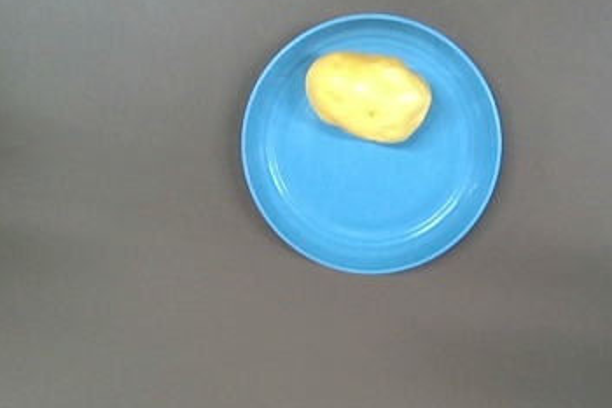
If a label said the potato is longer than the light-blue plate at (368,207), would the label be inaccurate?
yes

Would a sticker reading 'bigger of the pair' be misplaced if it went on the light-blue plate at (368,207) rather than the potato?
no

